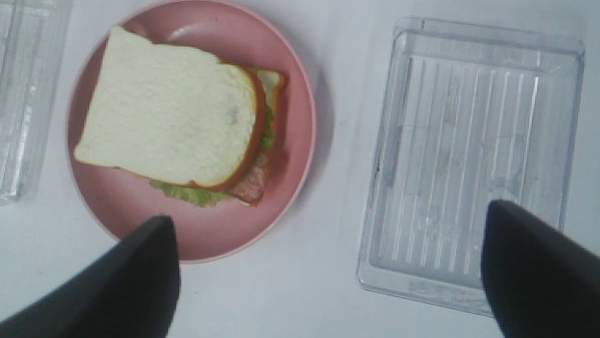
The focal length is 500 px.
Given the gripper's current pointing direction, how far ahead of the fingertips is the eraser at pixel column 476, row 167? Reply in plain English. I can't spot any eraser.
